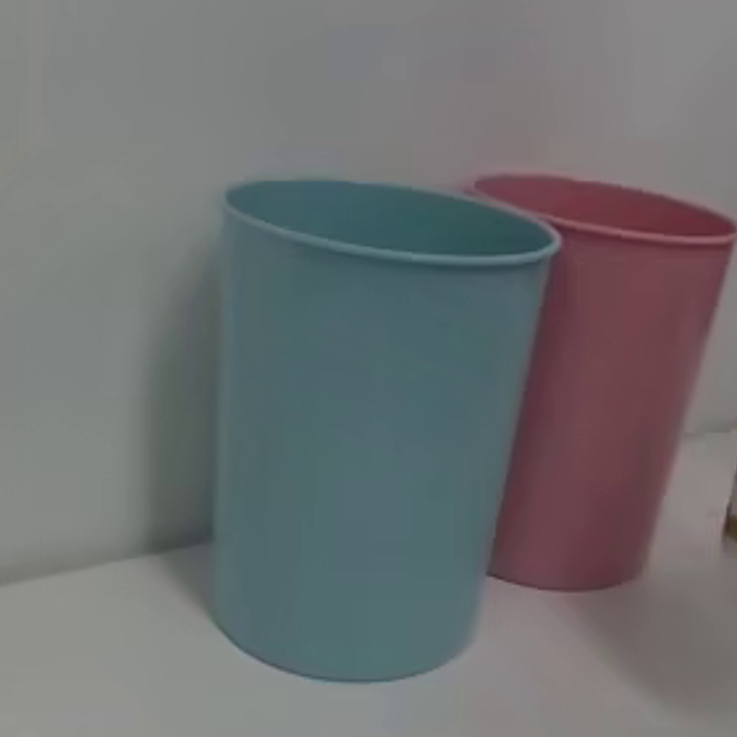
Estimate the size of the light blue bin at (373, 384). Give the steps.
True span ≈ 25.5 cm
Edges: (361, 677), (394, 188)
Span in the image = √((394 - 361)² + (677 - 188)²) = 490 px
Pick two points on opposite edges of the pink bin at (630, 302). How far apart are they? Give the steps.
True span ≈ 24.1 cm
Edges: (604, 184), (604, 586)
Span in the image = 586 - 184 = 402 px
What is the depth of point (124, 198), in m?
0.50
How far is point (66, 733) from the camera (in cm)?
42.7
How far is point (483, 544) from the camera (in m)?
0.50
